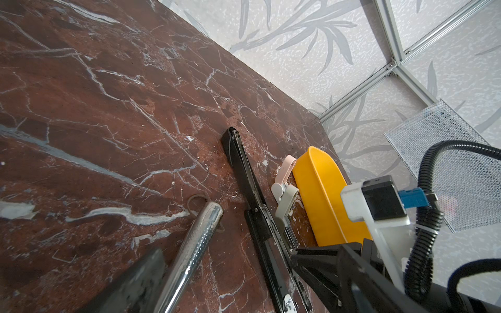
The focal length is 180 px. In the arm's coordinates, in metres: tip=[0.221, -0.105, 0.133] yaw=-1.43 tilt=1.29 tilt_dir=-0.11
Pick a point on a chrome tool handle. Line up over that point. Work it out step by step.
Chrome tool handle: pixel (195, 249)
Spot straight below the gripper: (169, 284)
Offset right in the picture ≈ 0.015 m
Offset up in the picture ≈ 0.027 m
Picture right, in the arm's axes = (cos(yaw), sin(yaw)) = (cos(-1.43), sin(-1.43)) = (0.140, -0.990)
Picture up, in the arm's axes = (-sin(yaw), cos(yaw)) = (0.990, 0.140)
Move = offset right × picture right + offset up × picture up = 0.015 × (0.140, -0.990) + 0.027 × (0.990, 0.140) = (0.029, -0.011) m
Goal = tip + move = (0.221, -0.105) + (0.029, -0.011) = (0.250, -0.116) m
Length of the move = √(0.029² + (-0.011)²) = 0.031 m
Already lined up (within 0.02 m)? 0.031 ≥ 0.02, so no
